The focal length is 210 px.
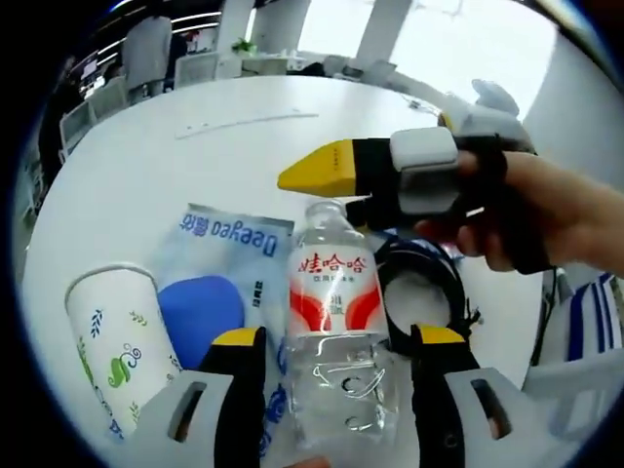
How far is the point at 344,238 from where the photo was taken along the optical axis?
0.113 metres

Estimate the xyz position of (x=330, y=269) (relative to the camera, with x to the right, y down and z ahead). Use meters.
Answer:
(-0.001, 0.014, 0.099)

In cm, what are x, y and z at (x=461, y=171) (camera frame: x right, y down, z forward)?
(6.6, -3.5, 8.6)

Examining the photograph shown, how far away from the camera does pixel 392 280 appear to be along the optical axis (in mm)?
171

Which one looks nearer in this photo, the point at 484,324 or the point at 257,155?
the point at 484,324

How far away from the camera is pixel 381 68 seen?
1.488 meters

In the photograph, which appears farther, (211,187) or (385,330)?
(211,187)

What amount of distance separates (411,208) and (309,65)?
8.763 ft

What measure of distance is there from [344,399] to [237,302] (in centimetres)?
9.0

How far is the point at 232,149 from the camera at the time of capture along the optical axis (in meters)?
0.244

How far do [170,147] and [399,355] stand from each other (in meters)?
0.392

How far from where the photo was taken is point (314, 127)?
339mm

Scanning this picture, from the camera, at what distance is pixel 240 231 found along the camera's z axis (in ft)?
0.471

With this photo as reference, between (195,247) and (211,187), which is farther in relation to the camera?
(211,187)

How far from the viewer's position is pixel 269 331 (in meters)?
0.118

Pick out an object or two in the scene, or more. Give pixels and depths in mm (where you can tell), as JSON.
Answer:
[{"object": "blue-and-white tissue pack", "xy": [229, 244], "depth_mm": 140}, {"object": "clear water bottle", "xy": [331, 322]}, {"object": "white paper cup", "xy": [117, 341]}, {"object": "thin pale strip", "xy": [244, 123], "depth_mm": 303}, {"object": "white table", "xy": [146, 166]}]

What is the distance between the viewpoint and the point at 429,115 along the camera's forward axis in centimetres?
82.0

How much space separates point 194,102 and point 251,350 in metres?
0.598
